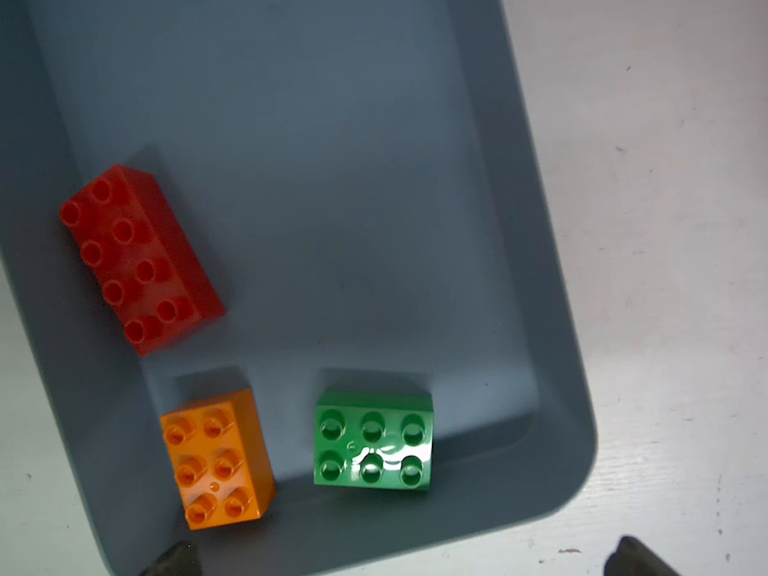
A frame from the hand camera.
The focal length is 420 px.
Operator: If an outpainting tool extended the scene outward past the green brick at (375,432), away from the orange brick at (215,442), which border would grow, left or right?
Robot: right
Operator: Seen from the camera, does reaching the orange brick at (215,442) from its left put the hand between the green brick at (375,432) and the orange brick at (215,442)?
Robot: no
